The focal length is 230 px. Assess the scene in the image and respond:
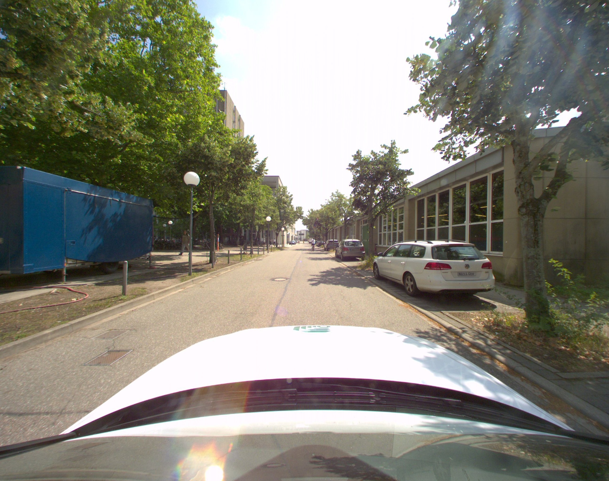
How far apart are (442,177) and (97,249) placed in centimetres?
1404

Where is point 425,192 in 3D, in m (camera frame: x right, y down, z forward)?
(6.37, -2.53, 12.49)

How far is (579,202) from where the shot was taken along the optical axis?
7.03 meters

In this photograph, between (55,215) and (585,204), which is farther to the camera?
(585,204)

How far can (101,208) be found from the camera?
7591 mm

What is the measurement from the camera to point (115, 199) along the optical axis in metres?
8.16

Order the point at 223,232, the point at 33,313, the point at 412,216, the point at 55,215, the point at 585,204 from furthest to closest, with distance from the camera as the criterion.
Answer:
1. the point at 223,232
2. the point at 412,216
3. the point at 585,204
4. the point at 55,215
5. the point at 33,313

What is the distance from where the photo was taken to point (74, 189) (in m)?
6.73

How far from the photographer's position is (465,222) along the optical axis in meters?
10.1

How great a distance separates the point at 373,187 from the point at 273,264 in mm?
7185

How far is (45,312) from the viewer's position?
14.0 ft

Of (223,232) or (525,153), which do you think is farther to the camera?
(223,232)

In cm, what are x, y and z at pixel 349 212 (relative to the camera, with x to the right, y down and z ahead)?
(376, -241, 2114)

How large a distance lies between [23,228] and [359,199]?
13.8 m

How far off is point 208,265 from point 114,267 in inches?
145

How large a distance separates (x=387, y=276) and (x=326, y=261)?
9.07m

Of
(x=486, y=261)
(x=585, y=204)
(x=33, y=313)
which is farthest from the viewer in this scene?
(x=585, y=204)

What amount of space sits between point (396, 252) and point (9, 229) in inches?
401

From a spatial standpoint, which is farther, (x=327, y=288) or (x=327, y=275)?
(x=327, y=275)

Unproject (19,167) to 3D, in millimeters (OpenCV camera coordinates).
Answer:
(-6967, -1715, 5488)

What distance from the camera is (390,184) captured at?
11.7 meters

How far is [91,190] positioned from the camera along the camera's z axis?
7.24 metres

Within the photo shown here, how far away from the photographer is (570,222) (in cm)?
701
